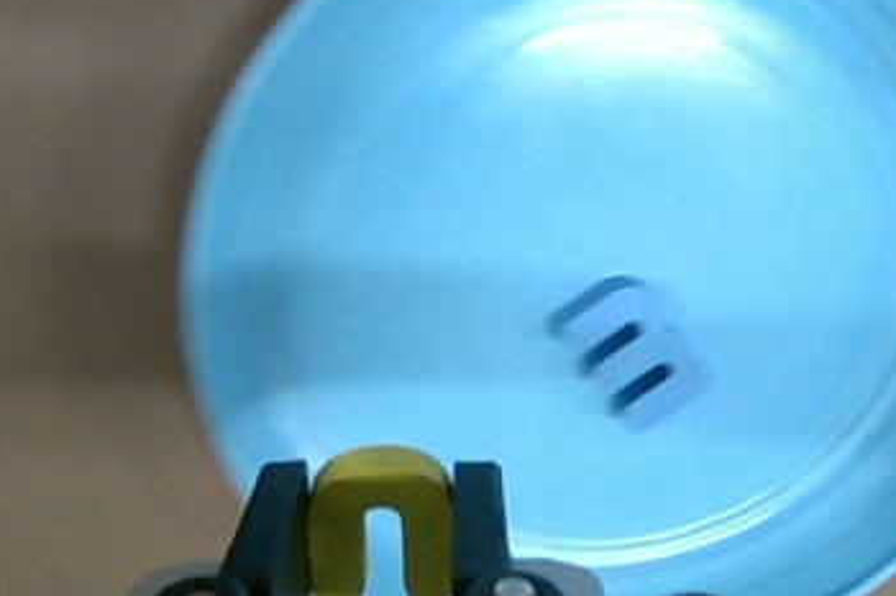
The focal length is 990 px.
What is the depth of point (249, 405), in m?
0.22
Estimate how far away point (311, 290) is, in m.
0.23
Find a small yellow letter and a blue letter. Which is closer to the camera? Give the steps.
Small yellow letter: pixel (380, 477), depth ≈ 14.6 cm
Blue letter: pixel (631, 349), depth ≈ 23.5 cm
Depths: 14.6 < 23.5
Closer to the camera: small yellow letter
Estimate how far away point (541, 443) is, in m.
0.24
